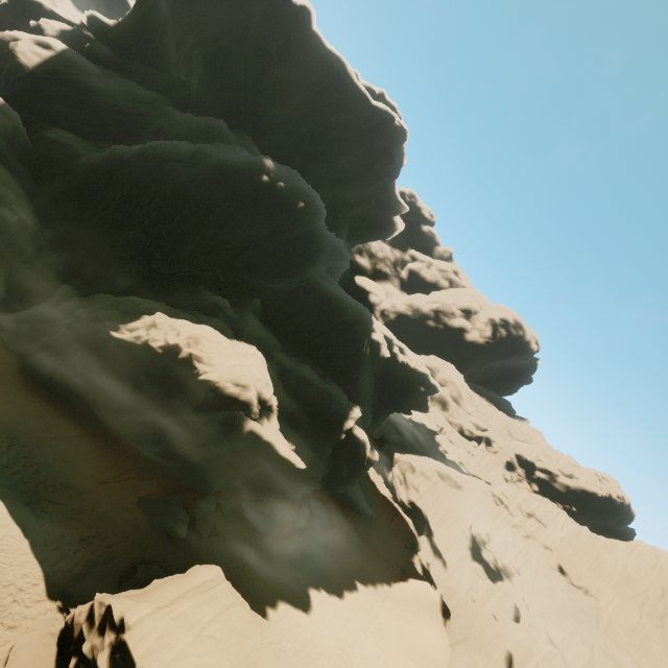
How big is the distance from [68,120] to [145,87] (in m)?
13.9

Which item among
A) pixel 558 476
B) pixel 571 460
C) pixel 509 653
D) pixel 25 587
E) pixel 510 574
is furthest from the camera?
pixel 571 460

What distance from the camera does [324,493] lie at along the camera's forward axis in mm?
38469

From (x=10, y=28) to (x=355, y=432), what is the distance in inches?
2588

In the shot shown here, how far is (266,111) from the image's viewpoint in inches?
1800

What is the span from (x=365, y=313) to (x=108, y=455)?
31.0 meters

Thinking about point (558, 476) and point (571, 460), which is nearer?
point (558, 476)

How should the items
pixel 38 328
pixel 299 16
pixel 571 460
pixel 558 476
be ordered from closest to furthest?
pixel 38 328 → pixel 299 16 → pixel 558 476 → pixel 571 460

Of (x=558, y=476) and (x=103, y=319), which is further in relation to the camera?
(x=558, y=476)

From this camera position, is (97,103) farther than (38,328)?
Yes

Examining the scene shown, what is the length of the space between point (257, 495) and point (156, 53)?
5863cm

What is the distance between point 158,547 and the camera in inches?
802

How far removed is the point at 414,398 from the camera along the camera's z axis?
161ft

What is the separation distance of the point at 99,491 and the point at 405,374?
37.8m

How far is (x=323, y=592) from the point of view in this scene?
95.2 feet

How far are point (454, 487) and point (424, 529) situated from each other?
26.9 ft

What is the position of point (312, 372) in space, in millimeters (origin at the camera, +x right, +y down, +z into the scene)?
(-2312, 4117, 36094)

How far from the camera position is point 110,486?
67.4 ft

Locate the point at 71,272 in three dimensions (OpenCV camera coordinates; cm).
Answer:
(-2212, -514, 2814)

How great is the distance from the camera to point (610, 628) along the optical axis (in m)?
30.3

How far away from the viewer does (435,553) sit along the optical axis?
138ft

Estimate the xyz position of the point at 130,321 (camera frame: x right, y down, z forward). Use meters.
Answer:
(-12.82, -0.76, 21.09)

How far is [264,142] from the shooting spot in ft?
153
